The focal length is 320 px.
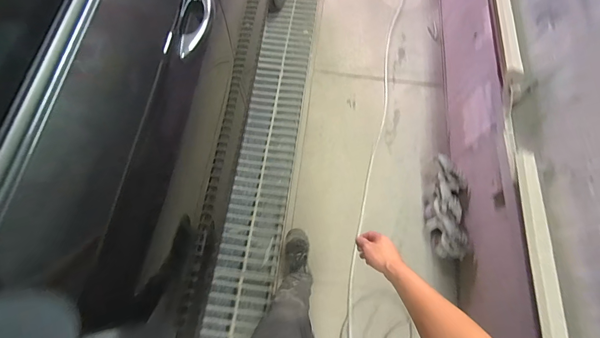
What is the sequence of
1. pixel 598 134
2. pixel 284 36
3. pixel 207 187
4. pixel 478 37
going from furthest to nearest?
1. pixel 284 36
2. pixel 478 37
3. pixel 207 187
4. pixel 598 134

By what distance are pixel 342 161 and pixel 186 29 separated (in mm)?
1032

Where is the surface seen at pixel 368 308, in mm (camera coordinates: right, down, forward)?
(279, 572, 1312)

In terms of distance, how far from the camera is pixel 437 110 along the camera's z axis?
1.64 meters

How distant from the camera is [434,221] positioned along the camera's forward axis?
1417 mm

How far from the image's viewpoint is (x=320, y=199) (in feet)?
4.80

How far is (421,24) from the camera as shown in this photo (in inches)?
75.48

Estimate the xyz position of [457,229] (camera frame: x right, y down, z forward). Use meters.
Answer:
(0.638, 0.245, 1.298)

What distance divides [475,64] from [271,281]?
1.37m

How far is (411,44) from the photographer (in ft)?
6.07

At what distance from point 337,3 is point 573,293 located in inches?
71.99

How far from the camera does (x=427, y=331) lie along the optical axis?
47.0cm

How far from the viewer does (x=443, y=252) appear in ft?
4.37

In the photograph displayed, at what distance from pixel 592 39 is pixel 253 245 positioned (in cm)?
134.4

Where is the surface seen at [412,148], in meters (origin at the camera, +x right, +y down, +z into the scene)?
(0.567, -0.101, 1.612)

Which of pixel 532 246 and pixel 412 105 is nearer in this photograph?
pixel 532 246

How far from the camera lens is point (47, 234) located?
0.61m

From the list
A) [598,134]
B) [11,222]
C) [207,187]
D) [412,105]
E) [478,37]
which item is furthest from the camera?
[412,105]

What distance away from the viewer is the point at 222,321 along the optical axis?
1.39 metres

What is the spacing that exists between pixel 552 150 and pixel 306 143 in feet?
3.26

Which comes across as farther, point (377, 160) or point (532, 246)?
point (377, 160)

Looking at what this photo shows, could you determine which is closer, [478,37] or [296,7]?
[478,37]

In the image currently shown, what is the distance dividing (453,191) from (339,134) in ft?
1.98
